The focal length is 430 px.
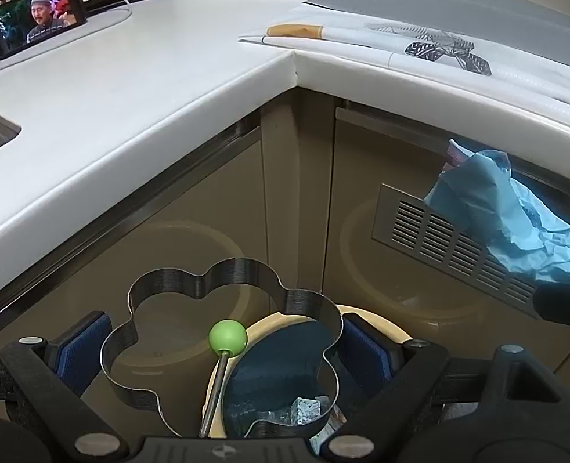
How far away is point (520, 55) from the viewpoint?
15.96 inches

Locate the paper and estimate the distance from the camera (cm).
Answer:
[527, 228], 19.0 cm

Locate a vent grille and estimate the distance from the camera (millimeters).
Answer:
(458,246), 464 millimeters

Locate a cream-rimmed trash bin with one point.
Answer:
(278, 321)

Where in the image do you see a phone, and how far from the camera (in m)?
(37, 17), 0.526 m

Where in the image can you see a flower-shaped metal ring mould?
(173, 286)

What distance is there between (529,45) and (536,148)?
22.5 cm

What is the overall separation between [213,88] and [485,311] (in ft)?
1.32

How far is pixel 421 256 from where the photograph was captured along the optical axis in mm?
507

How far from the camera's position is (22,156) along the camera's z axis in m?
0.29

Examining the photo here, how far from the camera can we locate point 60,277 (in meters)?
0.29

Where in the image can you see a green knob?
[227, 337]

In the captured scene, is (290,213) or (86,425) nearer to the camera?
(86,425)

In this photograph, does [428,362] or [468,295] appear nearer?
[428,362]

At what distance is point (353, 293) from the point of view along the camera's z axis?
628 millimetres

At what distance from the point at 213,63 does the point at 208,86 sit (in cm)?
5.8

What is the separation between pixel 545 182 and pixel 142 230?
0.36 m

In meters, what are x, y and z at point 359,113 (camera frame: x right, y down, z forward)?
(0.079, -0.123, 0.442)

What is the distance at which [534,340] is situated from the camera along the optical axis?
0.45m

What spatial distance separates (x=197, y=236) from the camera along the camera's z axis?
1.378 feet

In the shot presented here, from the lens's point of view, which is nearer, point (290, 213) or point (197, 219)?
point (197, 219)

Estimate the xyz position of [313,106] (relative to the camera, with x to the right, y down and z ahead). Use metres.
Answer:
(0.034, -0.139, 0.471)

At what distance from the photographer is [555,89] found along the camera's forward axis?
0.32 metres
